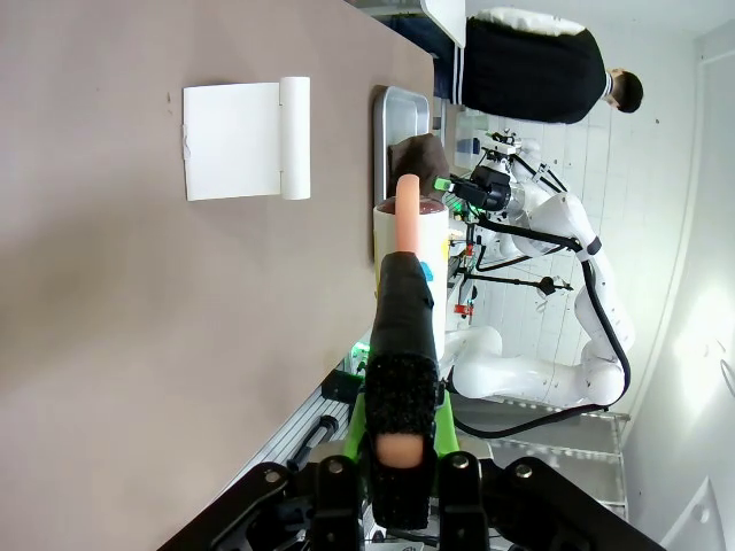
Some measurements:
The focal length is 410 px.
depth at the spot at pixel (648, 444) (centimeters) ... 302.5
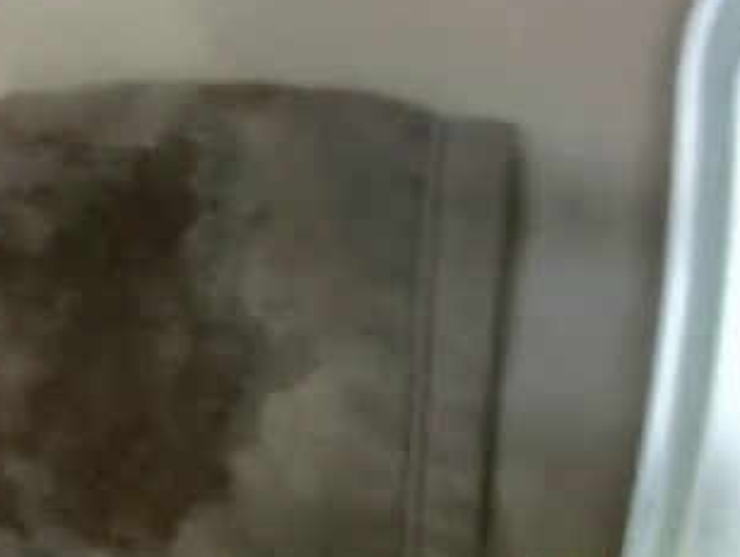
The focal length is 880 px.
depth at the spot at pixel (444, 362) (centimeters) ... 21.5
